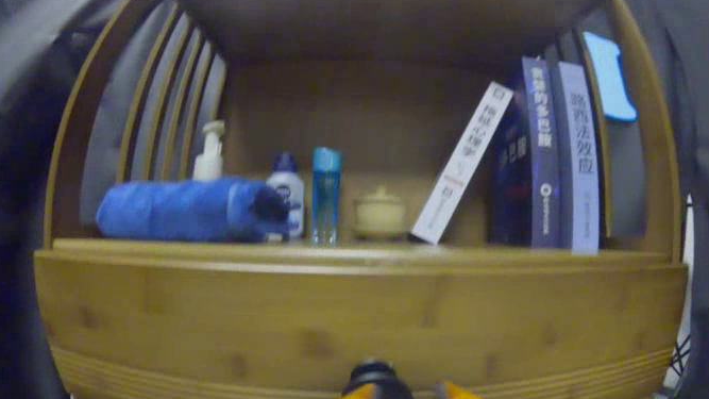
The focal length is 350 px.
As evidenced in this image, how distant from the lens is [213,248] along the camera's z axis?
23.5 cm

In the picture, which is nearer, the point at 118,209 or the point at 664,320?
the point at 664,320

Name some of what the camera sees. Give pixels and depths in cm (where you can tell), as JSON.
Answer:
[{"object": "white book", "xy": [462, 163], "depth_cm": 40.3}, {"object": "small white bottle", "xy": [286, 188]}, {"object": "rolled blue towel", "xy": [184, 211], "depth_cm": 26.9}, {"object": "pump bottle", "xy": [209, 152], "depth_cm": 48.6}, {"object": "countertop", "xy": [359, 253], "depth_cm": 20.4}, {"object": "small lidded pot", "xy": [381, 213], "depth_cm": 46.0}]

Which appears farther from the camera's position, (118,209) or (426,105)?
(426,105)

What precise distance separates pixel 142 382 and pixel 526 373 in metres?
0.27

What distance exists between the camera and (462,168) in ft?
1.32

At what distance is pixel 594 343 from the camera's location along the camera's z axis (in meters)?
0.18

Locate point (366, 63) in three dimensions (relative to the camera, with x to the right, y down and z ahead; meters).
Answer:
(0.012, -0.295, 0.611)

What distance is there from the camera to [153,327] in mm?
187

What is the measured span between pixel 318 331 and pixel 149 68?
0.39 metres

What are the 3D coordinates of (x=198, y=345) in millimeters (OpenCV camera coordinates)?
(-103, 98, 185)

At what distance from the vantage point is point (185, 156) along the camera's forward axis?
0.47 meters

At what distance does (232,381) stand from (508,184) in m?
0.41

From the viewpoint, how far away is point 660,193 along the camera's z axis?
0.766 ft

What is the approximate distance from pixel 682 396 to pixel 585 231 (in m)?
1.14

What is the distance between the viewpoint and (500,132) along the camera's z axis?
1.531ft

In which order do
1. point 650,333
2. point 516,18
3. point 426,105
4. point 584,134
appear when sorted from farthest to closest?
point 426,105 > point 516,18 > point 584,134 > point 650,333

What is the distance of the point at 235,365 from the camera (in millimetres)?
183
